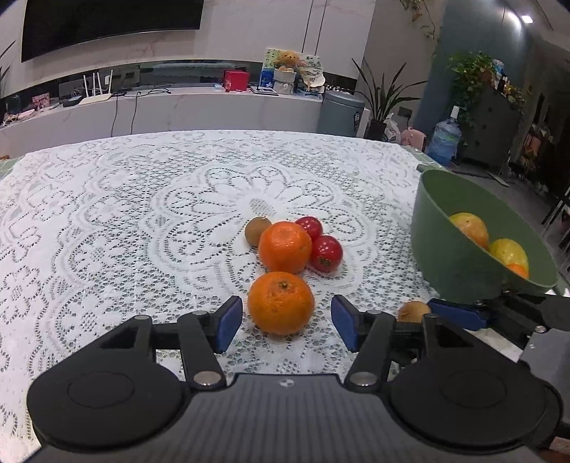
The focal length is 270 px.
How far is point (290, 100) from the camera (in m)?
1.447
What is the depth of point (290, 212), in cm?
29.6
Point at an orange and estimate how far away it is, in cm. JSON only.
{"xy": [280, 299], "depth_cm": 16.1}
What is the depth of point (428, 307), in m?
0.184
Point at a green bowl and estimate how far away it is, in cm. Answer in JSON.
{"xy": [456, 266], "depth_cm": 18.5}
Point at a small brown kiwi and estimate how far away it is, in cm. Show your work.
Location: (256, 225)
Opposite edges: (247, 242), (263, 217)
Size in pixels = √((263 − 247)² + (242 − 217)²) = 30 px
Actual size ≈ 2.7 cm
Depth = focal length × actual size / size in pixels = 270 × 2.7 / 30 = 24.3 cm
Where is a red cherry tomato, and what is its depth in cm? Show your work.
Location: (327, 249)
Opposite edges: (324, 271), (329, 235)
Size in pixels = √((329 − 324)² + (271 − 235)²) = 36 px
Actual size ≈ 3.1 cm
Depth = focal length × actual size / size in pixels = 270 × 3.1 / 36 = 23.2 cm
